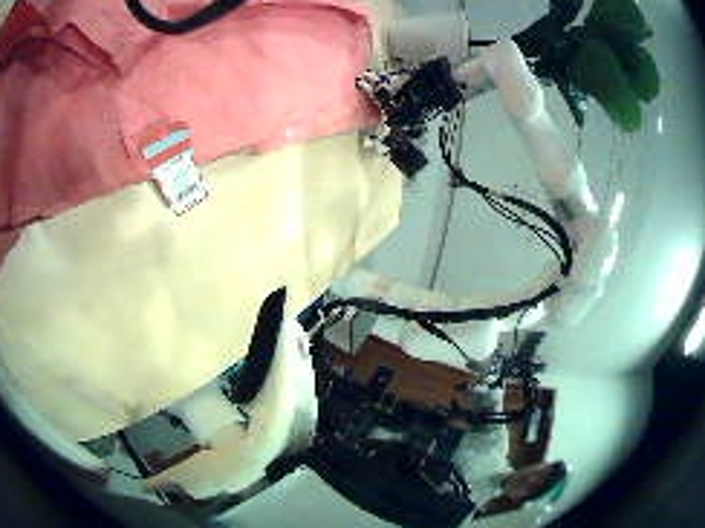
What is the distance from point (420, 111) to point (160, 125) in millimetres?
384

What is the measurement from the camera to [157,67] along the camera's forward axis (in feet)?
0.26

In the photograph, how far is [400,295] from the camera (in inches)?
21.58

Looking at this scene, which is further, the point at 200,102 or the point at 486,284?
the point at 486,284

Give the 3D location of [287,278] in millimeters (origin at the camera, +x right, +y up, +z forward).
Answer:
(-113, -29, 389)

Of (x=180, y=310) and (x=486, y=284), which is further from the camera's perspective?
(x=486, y=284)

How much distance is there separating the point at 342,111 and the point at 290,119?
0.14 m

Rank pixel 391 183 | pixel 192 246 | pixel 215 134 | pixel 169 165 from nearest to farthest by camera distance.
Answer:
pixel 169 165 → pixel 215 134 → pixel 192 246 → pixel 391 183

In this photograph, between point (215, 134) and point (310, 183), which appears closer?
point (215, 134)

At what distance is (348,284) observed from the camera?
1.971 ft

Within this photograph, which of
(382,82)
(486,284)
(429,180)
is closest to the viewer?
(382,82)

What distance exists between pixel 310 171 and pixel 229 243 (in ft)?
0.57

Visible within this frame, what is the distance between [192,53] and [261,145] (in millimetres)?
137

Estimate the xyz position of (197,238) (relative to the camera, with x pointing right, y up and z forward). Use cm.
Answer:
(-17.5, 1.8, 21.7)

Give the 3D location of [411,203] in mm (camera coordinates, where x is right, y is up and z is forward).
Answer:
(360, 345, 1262)

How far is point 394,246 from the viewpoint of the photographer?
1.50 meters

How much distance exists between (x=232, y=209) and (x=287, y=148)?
4.64 inches

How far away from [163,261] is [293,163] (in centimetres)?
21.9

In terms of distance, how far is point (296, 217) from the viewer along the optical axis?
347 mm

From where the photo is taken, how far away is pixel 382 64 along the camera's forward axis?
38.2 centimetres

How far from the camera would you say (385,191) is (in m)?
0.65

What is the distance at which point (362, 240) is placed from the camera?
61.5cm

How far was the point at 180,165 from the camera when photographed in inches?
5.34
